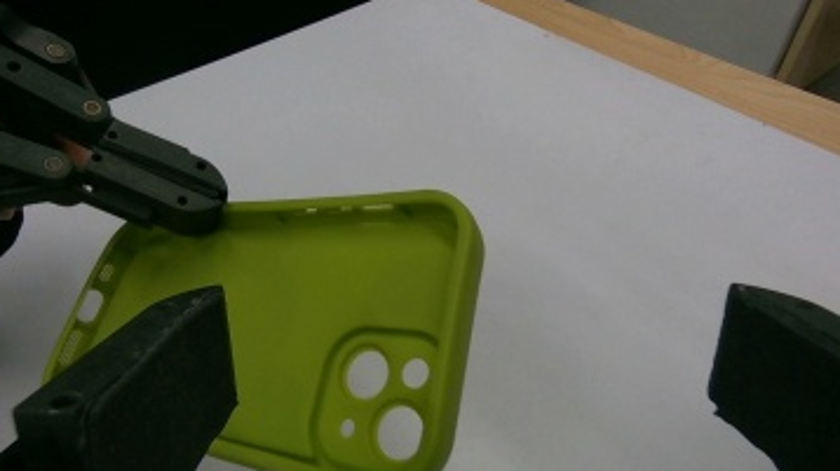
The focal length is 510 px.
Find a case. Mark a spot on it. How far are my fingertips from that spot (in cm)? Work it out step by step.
Where the fingertips would meet: pixel (463, 301), depth ≈ 11.2 cm
Case: pixel (315, 331), depth ≈ 14.1 cm
Forward = object depth - fingertip depth = 14.1 - 11.2 = 2.9 cm
Right of the fingertips ≈ -3.9 cm
Down from the fingertips ≈ 1.0 cm
Distance = √(forward² + right² + down²) = √(2.9² + (-3.9)² + 1.0²) = 5.0 cm
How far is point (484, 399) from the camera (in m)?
0.245
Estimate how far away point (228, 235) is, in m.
0.175
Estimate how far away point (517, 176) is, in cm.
35.0
